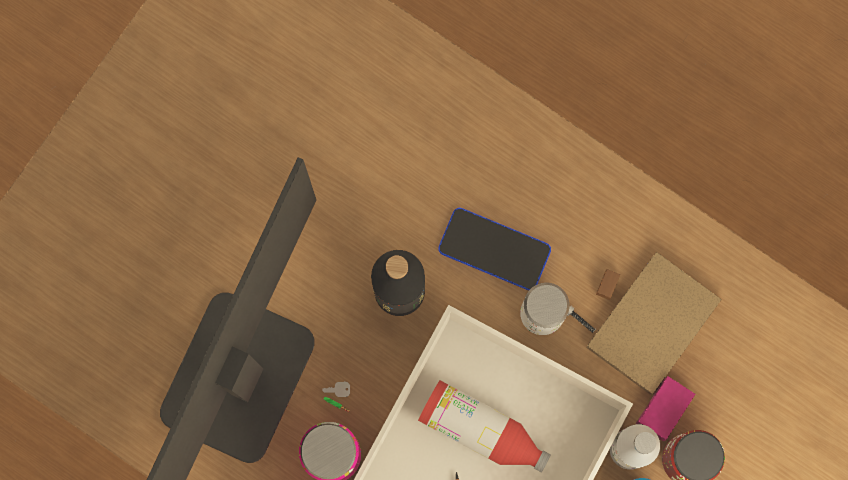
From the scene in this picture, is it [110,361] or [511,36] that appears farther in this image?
[511,36]

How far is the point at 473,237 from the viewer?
10.586 ft

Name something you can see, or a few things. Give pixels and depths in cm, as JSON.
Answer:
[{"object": "can", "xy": [544, 308], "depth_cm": 309.8}, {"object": "phone", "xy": [494, 249], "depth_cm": 322.4}]

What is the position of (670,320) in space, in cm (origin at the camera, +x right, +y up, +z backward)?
(36.6, -11.9, -319.1)

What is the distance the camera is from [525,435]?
3141mm

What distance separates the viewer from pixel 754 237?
12.623ft

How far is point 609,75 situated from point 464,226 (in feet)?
2.510

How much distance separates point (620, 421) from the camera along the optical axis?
10.098 ft

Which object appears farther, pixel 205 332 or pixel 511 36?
pixel 511 36

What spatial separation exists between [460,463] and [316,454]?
0.823 ft

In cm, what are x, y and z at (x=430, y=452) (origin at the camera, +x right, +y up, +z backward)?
(1.0, -31.5, -318.9)

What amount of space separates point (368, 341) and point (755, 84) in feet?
3.443

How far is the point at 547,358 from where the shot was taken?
3090 millimetres

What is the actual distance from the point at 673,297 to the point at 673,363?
0.322 feet

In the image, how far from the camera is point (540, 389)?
320.1 cm

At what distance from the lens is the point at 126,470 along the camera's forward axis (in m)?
3.793

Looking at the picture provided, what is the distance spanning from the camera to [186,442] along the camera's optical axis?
2.920 m
